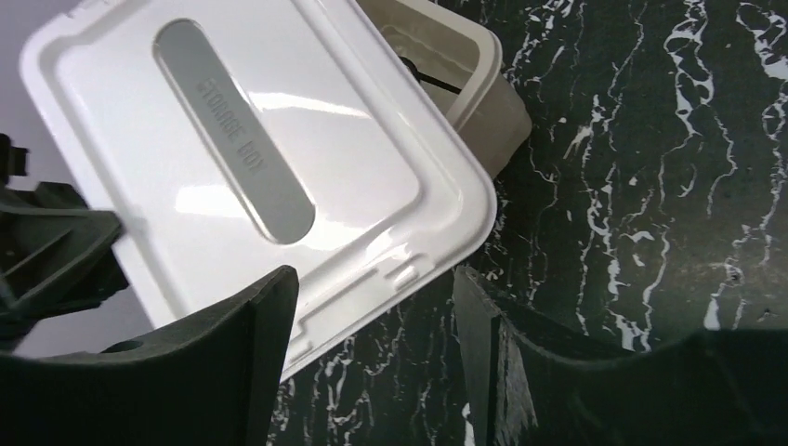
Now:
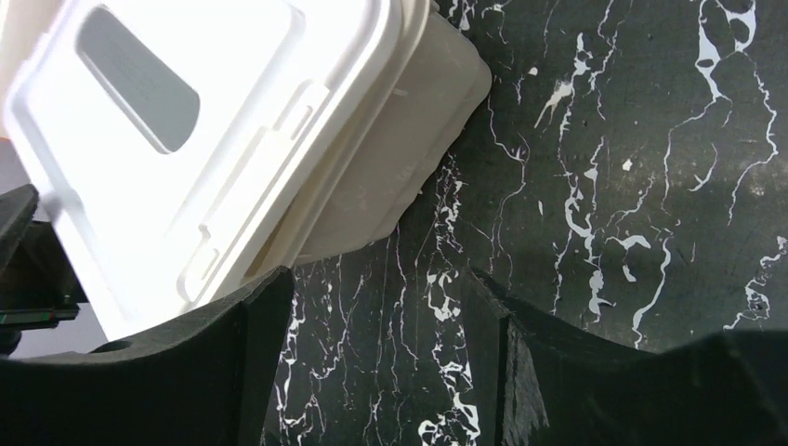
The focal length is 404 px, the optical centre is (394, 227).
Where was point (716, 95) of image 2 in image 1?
[692, 132]
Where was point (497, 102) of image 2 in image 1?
[536, 142]
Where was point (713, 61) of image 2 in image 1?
[687, 110]
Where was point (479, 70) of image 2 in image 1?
[524, 117]
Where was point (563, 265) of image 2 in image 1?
[587, 257]
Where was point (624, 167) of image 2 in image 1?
[631, 183]
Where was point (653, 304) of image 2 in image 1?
[658, 282]
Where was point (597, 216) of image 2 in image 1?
[612, 219]
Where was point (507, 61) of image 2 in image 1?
[543, 114]
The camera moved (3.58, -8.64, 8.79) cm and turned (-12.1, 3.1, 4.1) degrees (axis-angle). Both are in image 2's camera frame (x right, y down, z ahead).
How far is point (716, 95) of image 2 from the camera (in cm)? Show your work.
Match in image 1: (692, 132)
Lens distortion: small
With the camera's turn undone = (692, 132) rotated by (12.1, -3.1, -4.1) degrees = (671, 20)
Shift in y = 20 - 95 = -75 px
Pixels from centre = 20 - 227 = -207 px
Depth = (focal length · move down - pixels from centre · move ahead) / shift = (404 · (-8.64) - (-207) · 8.79) / (-75) = (-3490.56 - (-1819.53)) / (-75) = -1671.03 / (-75) = 22.3 cm
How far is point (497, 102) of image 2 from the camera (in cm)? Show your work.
Match in image 1: (536, 142)
Lens distortion: small
With the camera's turn undone = (536, 142) rotated by (12.1, -3.1, -4.1) degrees = (511, 40)
Shift in y = 40 - 102 = -62 px
Pixels from centre = 40 - 227 = -187 px
Depth = (focal length · move down - pixels from centre · move ahead) / shift = (404 · (-8.64) - (-187) · 8.79) / (-62) = (-3490.56 - (-1643.73)) / (-62) = -1846.83 / (-62) = 29.8 cm
